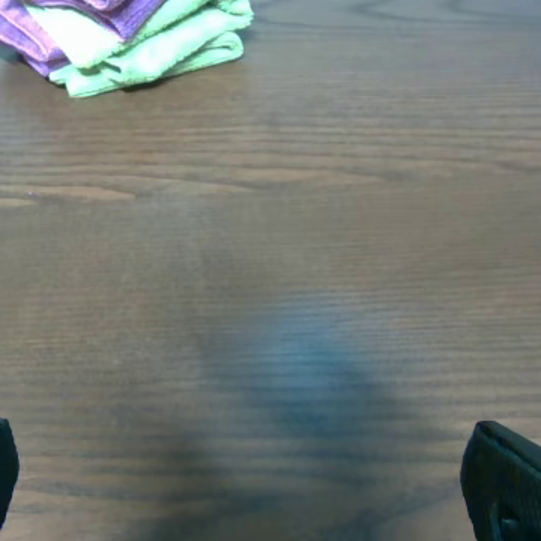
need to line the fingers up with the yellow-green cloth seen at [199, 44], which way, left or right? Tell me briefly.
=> Left, that's it.
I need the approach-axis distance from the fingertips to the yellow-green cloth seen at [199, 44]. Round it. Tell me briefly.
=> That'd be 36 cm.
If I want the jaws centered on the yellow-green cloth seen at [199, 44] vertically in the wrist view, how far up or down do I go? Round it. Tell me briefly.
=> Move 6 cm up.
